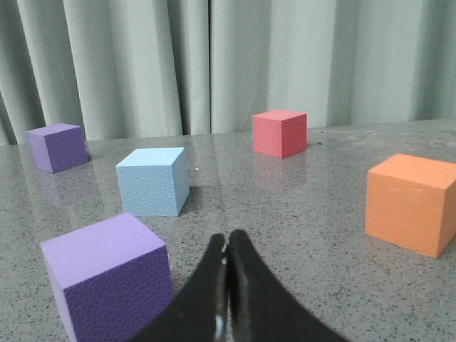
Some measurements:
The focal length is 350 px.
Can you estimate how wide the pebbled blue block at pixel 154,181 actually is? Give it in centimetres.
8.2 centimetres

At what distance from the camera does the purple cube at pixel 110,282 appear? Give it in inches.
7.8 inches

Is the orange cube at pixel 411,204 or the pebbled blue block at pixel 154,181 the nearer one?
the orange cube

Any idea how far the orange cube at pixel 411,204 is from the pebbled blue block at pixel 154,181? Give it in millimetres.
240 millimetres

